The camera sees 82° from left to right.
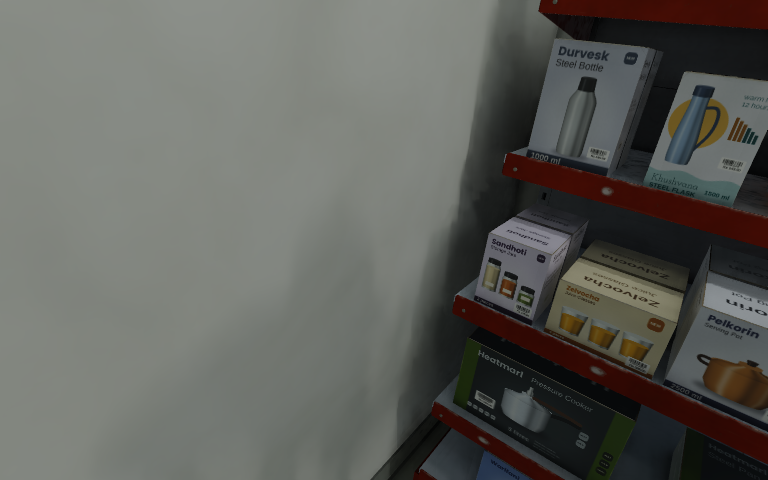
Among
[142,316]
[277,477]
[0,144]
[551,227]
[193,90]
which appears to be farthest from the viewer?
[551,227]

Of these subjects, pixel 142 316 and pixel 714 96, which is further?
pixel 714 96

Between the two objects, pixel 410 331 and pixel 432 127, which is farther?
pixel 410 331

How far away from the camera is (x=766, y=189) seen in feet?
3.572

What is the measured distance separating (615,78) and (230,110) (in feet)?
2.672

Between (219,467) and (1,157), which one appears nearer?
(1,157)

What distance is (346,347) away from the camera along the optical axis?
1.064 metres

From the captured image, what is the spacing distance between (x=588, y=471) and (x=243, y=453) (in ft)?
2.838

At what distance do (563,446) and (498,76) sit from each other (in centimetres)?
101.3

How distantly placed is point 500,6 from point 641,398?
3.209ft

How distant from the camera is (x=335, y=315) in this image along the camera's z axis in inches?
38.49

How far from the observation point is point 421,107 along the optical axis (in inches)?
38.32

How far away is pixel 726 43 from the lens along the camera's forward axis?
3.890ft

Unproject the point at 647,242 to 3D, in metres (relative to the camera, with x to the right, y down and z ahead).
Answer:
(0.857, 0.008, 1.439)

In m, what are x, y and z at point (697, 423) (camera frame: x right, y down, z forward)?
(0.643, 0.377, 0.909)

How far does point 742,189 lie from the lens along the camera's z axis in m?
1.063

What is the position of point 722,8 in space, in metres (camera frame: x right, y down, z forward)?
(0.619, -0.423, 0.809)

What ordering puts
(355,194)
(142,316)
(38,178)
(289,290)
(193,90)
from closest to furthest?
(38,178) → (193,90) → (142,316) → (289,290) → (355,194)

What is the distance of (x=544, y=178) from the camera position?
1.092 m

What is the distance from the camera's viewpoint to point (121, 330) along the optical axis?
578mm

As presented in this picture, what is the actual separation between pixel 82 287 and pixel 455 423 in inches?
43.14

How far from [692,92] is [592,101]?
18.6 cm

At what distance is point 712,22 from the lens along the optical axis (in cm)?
82.3
